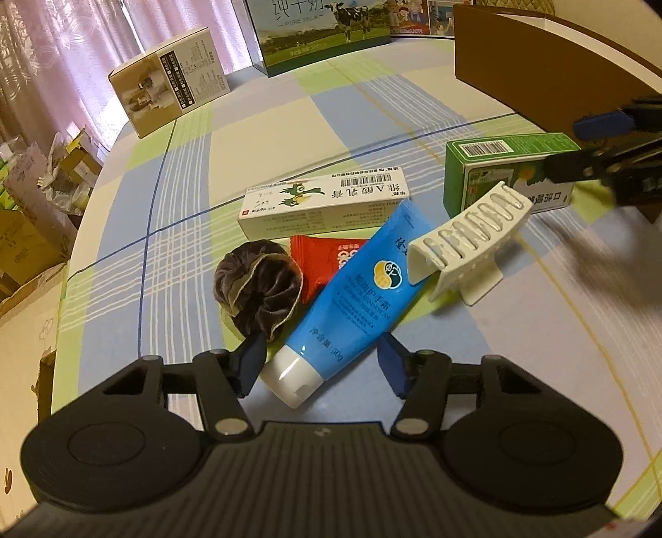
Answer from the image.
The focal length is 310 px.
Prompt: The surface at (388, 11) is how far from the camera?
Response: 44.8 centimeters.

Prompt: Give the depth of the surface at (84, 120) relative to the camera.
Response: 103.6 centimeters.

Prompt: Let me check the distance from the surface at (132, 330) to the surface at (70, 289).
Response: 13.4 centimeters.

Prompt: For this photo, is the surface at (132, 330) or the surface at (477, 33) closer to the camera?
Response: The surface at (132, 330).

